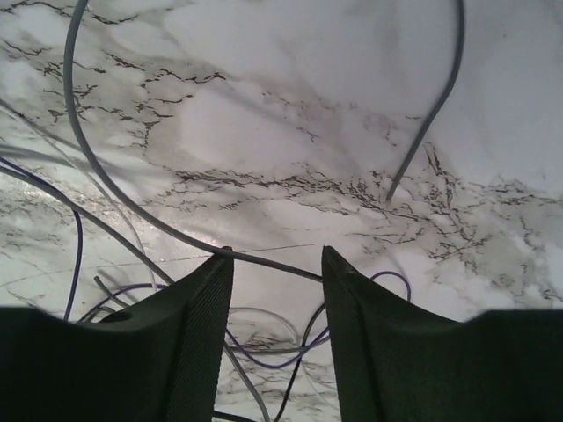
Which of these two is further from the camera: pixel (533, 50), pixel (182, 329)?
Pixel (533, 50)

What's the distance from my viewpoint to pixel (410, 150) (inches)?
7.0 inches

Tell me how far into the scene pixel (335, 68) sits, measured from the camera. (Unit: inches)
6.1 inches

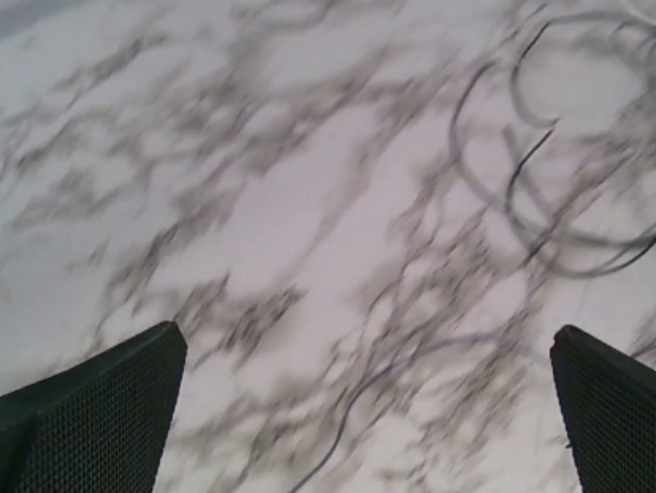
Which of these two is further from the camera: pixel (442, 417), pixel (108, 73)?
Pixel (108, 73)

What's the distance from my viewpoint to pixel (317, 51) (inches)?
20.9 inches

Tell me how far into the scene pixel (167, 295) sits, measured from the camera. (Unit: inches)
17.5 inches

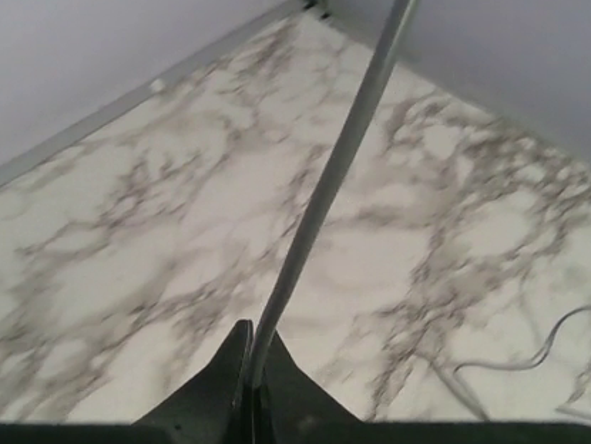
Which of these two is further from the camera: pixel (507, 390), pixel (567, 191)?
Pixel (567, 191)

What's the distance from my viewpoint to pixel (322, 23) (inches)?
28.4 inches

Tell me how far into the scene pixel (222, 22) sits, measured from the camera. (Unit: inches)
27.3 inches

